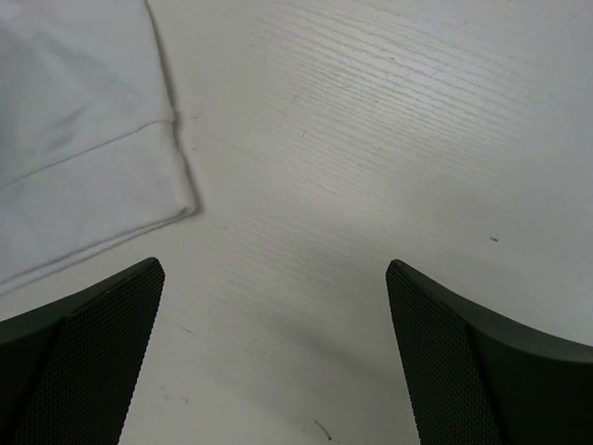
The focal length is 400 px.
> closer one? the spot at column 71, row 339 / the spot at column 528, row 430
the spot at column 528, row 430
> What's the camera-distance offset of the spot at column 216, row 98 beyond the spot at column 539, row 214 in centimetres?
4.8 centimeters
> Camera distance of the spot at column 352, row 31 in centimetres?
23.9 centimeters
